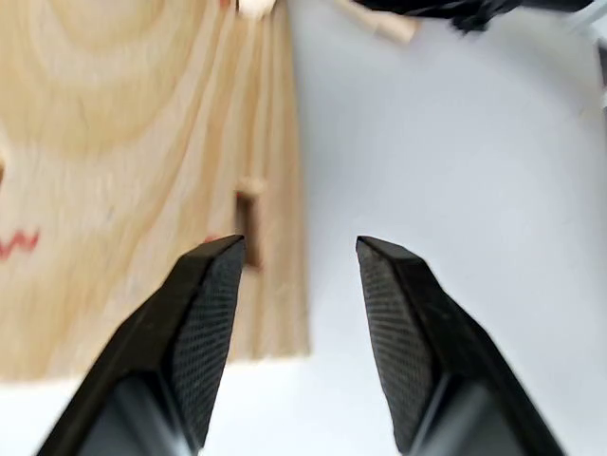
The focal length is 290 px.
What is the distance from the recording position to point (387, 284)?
0.072 metres

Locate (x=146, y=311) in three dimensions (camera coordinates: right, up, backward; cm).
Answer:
(-3.3, -1.6, -6.1)

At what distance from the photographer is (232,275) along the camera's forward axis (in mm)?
84

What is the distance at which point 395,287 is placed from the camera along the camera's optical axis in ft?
0.220

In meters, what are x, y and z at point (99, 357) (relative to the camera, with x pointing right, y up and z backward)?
(-0.040, -0.024, -0.056)

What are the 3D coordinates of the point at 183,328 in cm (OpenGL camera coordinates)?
(-2.4, -1.8, -5.7)

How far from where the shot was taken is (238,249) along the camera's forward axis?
0.284 feet

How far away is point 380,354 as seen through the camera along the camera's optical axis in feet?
0.251

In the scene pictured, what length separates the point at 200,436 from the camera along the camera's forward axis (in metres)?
0.067

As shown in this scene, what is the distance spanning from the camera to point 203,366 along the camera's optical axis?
6.5 cm

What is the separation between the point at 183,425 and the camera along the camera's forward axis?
0.058 meters

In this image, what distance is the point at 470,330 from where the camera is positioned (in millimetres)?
58
